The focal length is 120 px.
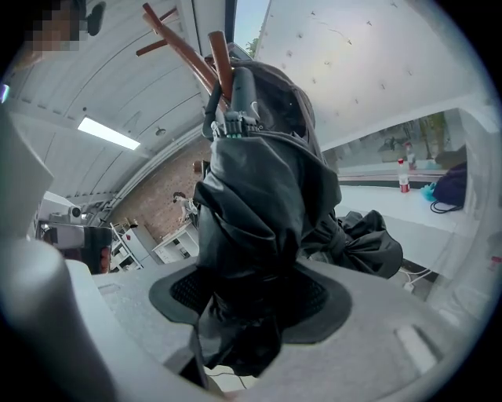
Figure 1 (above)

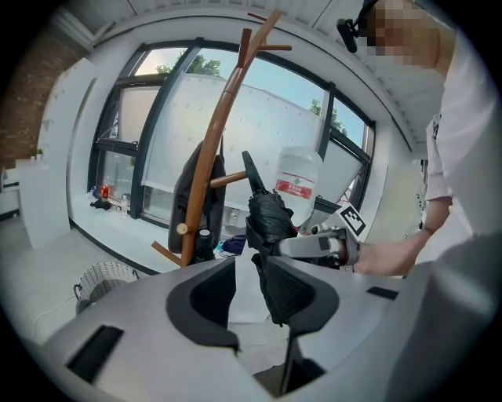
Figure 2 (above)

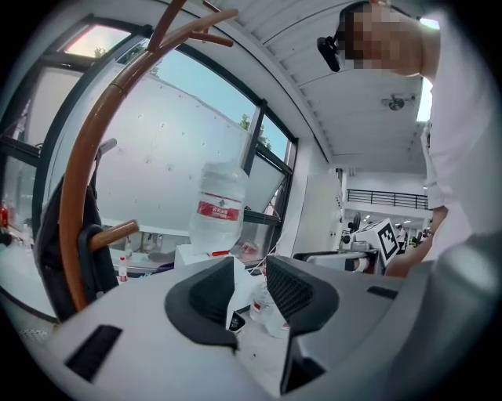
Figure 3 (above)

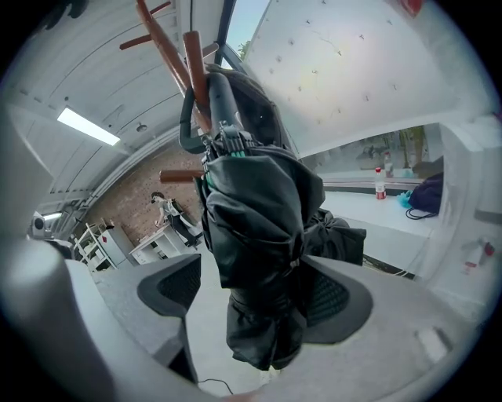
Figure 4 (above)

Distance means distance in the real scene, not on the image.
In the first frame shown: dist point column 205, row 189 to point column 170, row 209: 3.32 meters
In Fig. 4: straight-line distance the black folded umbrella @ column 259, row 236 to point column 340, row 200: 0.97 meters
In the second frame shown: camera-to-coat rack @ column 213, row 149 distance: 0.21 meters
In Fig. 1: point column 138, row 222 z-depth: 2.61 meters
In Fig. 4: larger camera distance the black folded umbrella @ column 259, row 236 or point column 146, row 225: Point column 146, row 225
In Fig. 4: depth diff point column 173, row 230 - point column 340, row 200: 1.48 meters
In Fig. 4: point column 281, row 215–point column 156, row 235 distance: 3.05 meters
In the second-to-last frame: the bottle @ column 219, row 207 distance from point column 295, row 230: 1.34 meters
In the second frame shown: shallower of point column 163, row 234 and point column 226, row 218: Point column 163, row 234
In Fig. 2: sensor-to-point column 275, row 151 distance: 1.11 meters
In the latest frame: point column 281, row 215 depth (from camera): 0.08 meters
